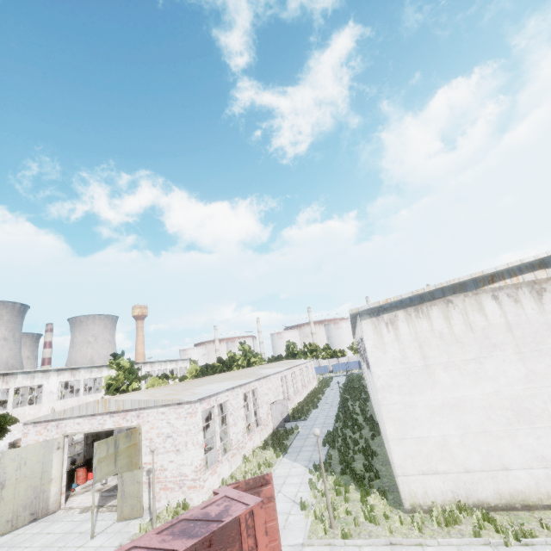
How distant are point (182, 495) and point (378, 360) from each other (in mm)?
12330

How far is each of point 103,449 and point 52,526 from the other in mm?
5323

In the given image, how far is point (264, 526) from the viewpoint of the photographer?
6.88 m

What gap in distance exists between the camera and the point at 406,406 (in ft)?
38.1

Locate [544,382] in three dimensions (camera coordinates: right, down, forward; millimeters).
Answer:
(10338, 4119, 10586)

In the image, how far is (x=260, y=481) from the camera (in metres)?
8.59

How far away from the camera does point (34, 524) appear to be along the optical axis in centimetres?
1483

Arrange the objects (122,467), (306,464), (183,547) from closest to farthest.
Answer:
(183,547) → (122,467) → (306,464)

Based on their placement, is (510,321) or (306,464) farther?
(306,464)

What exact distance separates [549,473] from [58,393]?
56.6 meters

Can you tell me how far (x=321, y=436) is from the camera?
22.3 meters

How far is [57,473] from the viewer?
16281mm

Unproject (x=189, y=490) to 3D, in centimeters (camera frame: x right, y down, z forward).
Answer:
(-444, 1114, 1429)

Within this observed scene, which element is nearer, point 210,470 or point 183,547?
point 183,547

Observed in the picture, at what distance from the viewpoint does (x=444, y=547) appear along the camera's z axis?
8.82 m

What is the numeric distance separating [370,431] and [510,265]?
641 inches

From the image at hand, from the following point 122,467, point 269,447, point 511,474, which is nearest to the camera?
point 511,474

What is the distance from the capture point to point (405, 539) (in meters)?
9.22

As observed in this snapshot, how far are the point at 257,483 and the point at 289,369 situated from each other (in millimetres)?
30391

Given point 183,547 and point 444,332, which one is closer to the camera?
point 183,547

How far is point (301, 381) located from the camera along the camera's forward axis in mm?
45250

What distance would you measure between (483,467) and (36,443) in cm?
2253

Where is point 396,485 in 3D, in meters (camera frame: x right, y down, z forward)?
(5.71, 9.90, 13.02)
